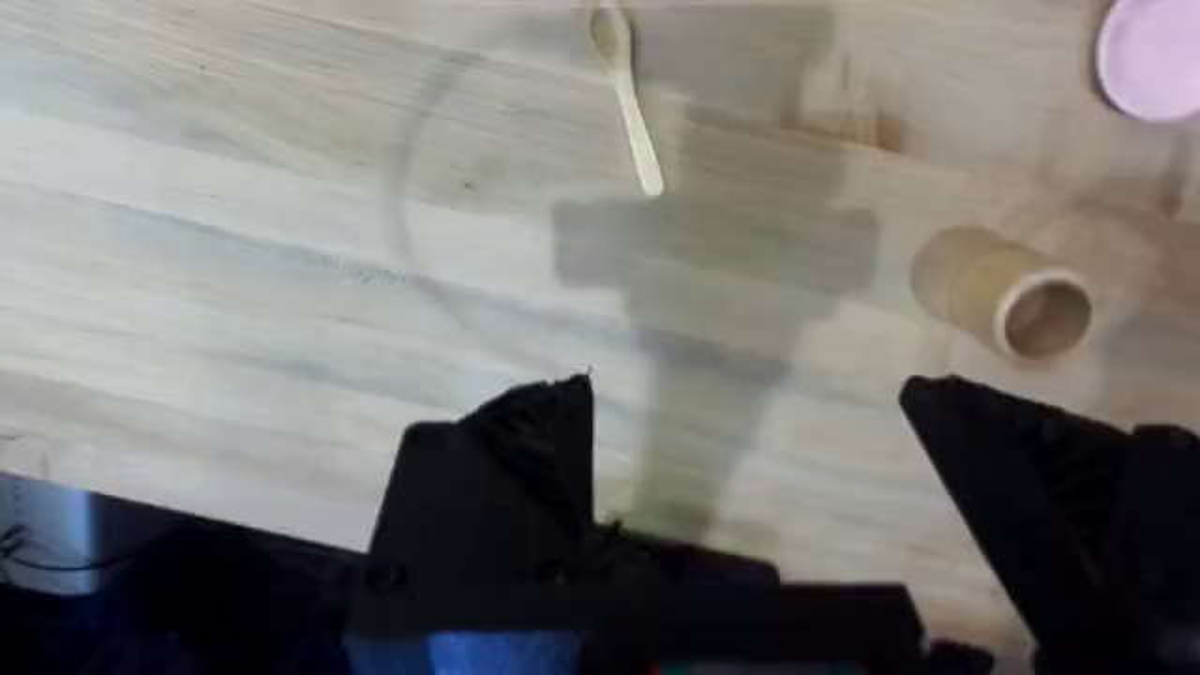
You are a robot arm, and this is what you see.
camera range to the pink plate at <1148, 47> (centimeters) = 37.2
width (the brown cup at <998, 289>) (centimeters) = 5.9
